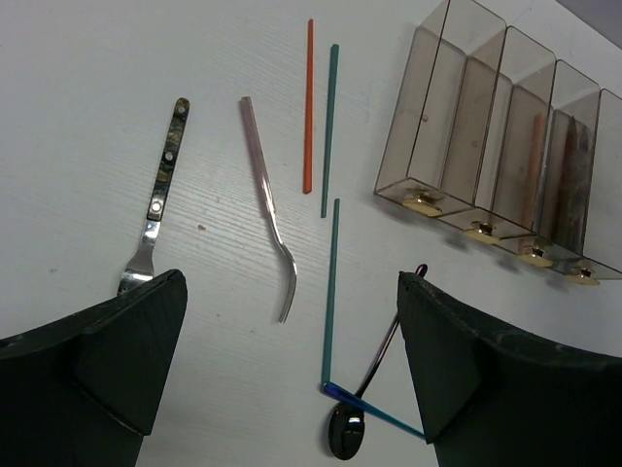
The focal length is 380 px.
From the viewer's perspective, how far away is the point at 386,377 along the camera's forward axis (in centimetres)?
38.6

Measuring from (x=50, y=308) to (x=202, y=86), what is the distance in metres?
0.231

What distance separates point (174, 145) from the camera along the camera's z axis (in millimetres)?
334

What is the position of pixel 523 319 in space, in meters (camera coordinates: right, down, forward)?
(0.266, 0.100, 0.458)

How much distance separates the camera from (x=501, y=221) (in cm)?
38.3

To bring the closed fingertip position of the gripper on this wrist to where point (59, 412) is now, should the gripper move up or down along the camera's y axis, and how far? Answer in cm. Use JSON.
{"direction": "down", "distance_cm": 1.8}

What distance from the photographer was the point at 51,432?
2.89 inches

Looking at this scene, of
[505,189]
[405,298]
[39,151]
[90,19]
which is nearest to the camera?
[405,298]

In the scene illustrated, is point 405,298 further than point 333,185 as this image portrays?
No

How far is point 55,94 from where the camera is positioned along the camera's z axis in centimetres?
31.3

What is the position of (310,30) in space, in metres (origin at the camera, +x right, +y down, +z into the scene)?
(0.007, -0.218, 0.400)

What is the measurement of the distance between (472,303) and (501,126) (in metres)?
0.227

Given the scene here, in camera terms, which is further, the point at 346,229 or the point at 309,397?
the point at 346,229

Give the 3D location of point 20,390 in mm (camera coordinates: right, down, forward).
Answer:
(-48, 26, 64)

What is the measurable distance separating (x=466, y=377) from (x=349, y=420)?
30.0 cm

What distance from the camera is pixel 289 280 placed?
363 mm

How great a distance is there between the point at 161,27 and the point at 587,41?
0.598 meters

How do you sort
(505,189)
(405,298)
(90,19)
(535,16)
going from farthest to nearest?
(535,16) → (505,189) → (90,19) → (405,298)

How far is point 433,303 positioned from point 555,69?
485mm

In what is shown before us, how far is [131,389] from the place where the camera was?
104 millimetres

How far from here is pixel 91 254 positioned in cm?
30.9

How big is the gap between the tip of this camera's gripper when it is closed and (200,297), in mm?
207

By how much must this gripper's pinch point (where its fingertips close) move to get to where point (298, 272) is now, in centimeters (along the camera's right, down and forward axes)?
(0.1, 1.7, 21.8)

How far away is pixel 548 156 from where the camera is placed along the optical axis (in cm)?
50.3

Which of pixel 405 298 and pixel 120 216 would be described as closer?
pixel 405 298

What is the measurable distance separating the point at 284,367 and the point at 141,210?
0.189 metres

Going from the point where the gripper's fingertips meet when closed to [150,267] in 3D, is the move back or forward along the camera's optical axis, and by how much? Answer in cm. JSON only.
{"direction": "forward", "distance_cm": 17.1}
